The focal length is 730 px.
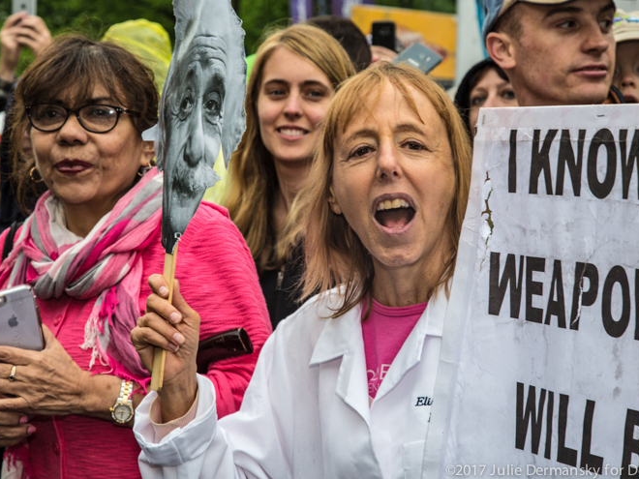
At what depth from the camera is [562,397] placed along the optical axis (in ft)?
5.06

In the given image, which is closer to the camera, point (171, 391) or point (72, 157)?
point (171, 391)

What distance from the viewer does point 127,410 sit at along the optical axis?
2.14 m

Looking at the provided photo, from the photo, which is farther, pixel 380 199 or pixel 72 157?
pixel 72 157

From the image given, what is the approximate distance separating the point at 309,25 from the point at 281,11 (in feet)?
41.3

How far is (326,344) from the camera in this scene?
2047 millimetres

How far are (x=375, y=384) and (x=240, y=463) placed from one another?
42cm

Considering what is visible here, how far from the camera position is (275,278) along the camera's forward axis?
292 cm

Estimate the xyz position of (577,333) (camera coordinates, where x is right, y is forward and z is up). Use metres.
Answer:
(0.55, 1.54, -0.20)

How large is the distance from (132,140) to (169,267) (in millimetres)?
877

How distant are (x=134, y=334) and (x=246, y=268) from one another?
1.98ft

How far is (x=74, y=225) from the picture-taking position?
2.57m

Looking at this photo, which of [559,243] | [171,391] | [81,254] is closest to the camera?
[559,243]

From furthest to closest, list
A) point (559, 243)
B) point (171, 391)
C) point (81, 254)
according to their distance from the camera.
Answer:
1. point (81, 254)
2. point (171, 391)
3. point (559, 243)

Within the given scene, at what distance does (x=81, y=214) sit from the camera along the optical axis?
8.33 feet

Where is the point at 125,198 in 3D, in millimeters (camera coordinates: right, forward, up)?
(-629, 2369, 132)

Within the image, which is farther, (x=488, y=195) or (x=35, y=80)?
(x=35, y=80)

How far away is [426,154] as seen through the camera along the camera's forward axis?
2007 mm

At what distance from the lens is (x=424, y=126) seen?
6.61ft

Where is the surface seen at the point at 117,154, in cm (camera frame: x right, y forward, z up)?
(-67, 243, 28)

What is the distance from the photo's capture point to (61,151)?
2402 mm

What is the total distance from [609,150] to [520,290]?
14.1 inches

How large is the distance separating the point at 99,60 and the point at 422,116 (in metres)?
1.14
